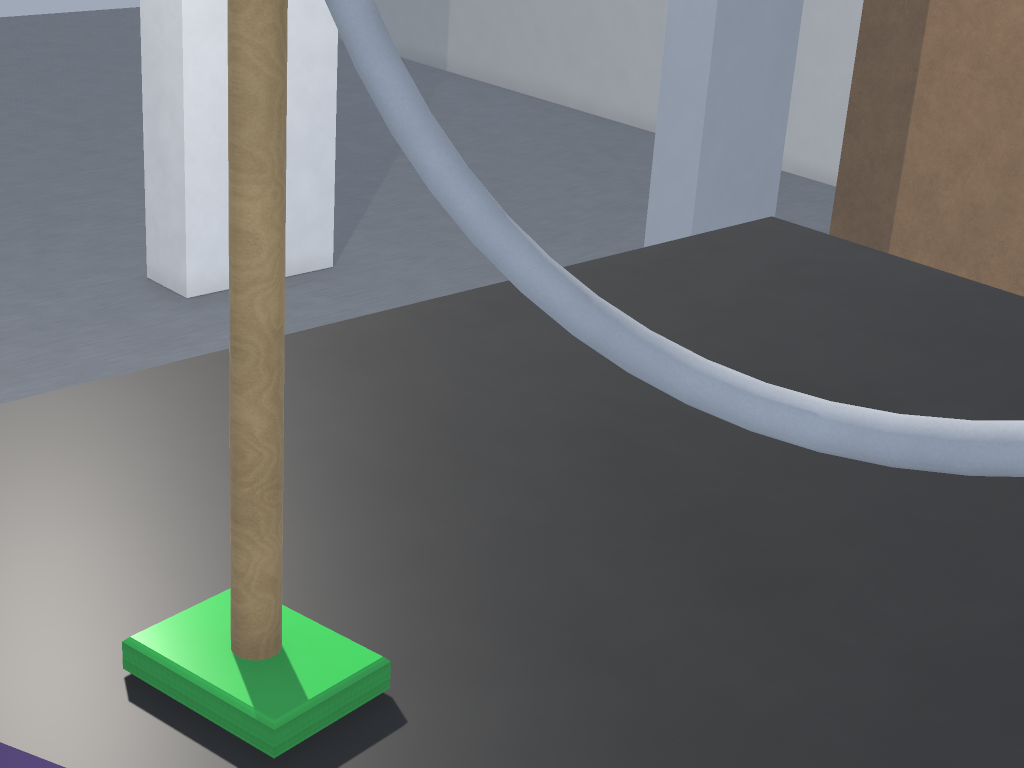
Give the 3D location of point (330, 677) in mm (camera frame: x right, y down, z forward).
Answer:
(-61, 99, 531)

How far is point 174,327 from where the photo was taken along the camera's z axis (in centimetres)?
269.1

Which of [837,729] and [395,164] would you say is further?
[395,164]

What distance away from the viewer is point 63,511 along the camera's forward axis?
658 millimetres

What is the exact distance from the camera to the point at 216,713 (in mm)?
523

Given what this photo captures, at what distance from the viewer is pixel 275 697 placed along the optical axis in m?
0.518

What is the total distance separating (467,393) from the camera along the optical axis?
0.802 m

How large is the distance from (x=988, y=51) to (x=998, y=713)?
237.0 centimetres

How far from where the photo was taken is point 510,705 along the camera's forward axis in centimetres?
54.9

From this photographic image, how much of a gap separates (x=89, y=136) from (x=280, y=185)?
3517mm

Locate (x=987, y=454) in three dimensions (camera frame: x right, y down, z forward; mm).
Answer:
(105, 16, 349)

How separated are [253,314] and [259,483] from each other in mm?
59

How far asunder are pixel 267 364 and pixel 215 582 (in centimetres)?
14.8

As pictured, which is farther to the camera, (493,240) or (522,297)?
(522,297)

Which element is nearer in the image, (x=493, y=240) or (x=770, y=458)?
(x=493, y=240)

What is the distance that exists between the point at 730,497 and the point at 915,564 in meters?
0.089

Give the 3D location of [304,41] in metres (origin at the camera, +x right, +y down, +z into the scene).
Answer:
(-0.370, -0.611, 2.811)

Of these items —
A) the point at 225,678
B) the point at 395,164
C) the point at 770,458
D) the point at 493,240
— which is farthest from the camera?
the point at 395,164

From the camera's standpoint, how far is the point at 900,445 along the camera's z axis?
362mm

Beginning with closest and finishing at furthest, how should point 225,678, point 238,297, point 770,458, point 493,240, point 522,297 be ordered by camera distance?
point 493,240 → point 238,297 → point 225,678 → point 770,458 → point 522,297

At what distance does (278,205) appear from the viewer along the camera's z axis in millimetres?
480

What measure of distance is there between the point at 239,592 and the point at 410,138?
18.1cm

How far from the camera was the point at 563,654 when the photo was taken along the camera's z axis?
22.89 inches
